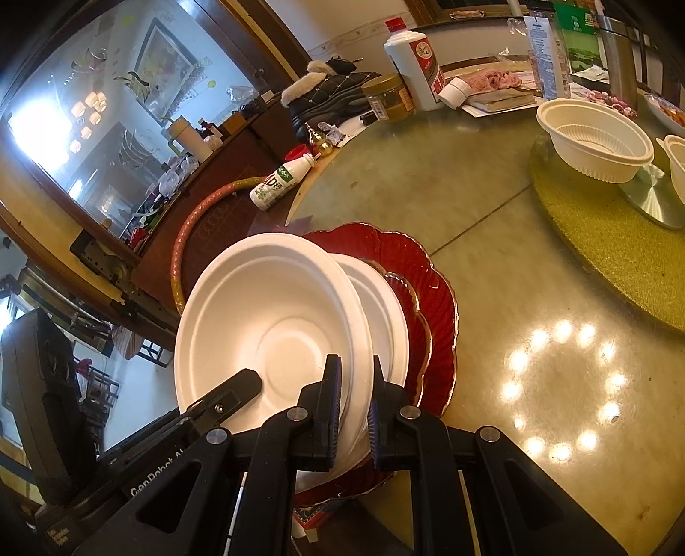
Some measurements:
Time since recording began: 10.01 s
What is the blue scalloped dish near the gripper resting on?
The scalloped dish near the gripper is red, not blue, and it rests on the table.
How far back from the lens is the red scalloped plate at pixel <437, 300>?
It's about 13.6 cm away.
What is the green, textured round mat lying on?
The green round mat is on the table.
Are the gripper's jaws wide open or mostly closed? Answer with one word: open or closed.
Closed
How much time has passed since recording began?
10.01 s have passed since recording began.
